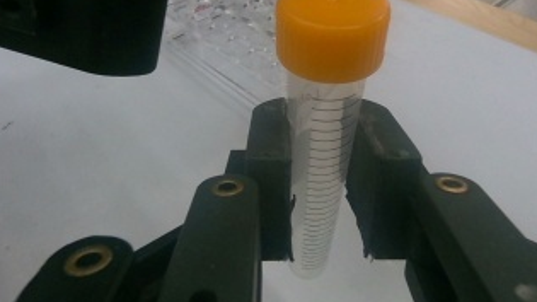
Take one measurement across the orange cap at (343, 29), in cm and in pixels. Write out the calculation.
Physical size ≈ 1.8 cm
Edges: (277, 29), (386, 29)
Apparent size = 386 - 277 = 109 px
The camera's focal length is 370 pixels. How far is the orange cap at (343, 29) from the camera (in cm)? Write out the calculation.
Distance = focal length · physical size / apparent size = 370 · 1.8 / 109 = 6.1 cm
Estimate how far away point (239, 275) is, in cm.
5.1
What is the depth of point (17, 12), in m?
0.06
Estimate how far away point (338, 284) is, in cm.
18.7
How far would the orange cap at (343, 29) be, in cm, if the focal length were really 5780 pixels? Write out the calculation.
Distance = focal length · physical size / apparent size = 5780 · 1.8 / 109 = 95.4 cm
